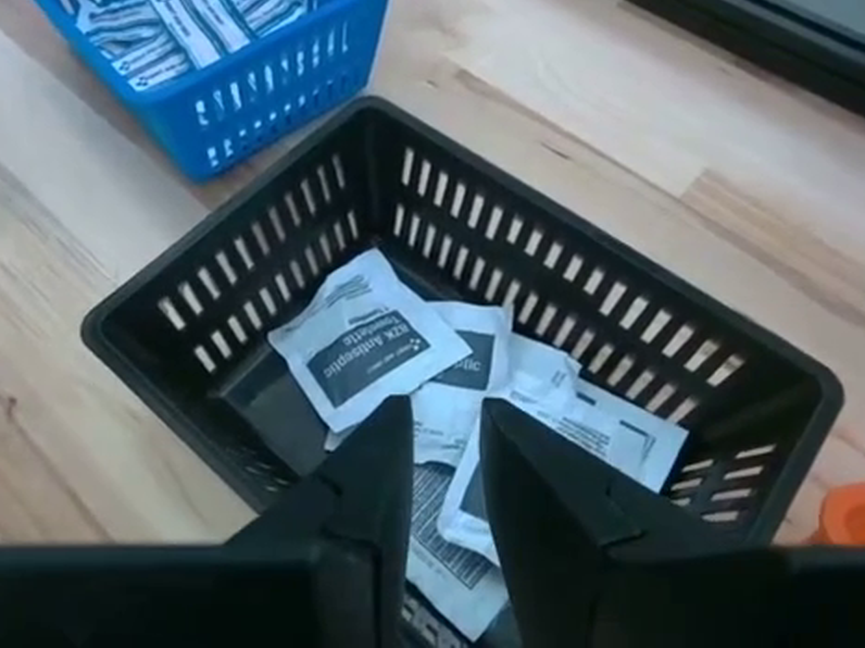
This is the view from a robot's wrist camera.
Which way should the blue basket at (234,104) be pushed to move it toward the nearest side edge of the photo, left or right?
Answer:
left
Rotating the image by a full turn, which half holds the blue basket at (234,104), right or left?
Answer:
left
